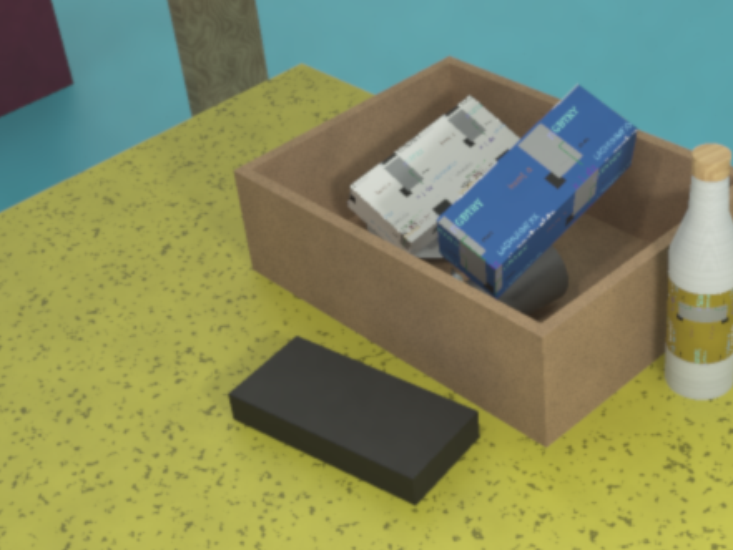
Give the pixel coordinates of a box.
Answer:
(356, 417)

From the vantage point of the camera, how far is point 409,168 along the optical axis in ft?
4.341

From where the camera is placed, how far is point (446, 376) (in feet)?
3.842

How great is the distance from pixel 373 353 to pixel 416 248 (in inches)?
5.21

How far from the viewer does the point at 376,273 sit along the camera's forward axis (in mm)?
1178

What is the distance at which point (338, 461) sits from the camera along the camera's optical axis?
1.103m

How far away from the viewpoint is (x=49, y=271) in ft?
4.578

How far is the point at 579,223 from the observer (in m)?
1.359

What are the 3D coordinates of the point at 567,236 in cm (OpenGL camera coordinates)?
(20.6, 3.9, -134.2)

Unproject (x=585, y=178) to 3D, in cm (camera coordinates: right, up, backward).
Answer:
(19.3, 8.5, -115.1)

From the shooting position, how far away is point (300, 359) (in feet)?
3.881

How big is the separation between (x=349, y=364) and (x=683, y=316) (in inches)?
11.60

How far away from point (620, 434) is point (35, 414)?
1.724ft

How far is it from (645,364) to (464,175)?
283 millimetres

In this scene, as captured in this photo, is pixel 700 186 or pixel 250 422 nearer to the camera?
pixel 700 186

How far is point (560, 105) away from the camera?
1184 mm

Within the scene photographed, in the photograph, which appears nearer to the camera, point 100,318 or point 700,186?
point 700,186

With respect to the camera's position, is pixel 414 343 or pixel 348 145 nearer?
pixel 414 343

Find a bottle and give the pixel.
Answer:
(703, 283)
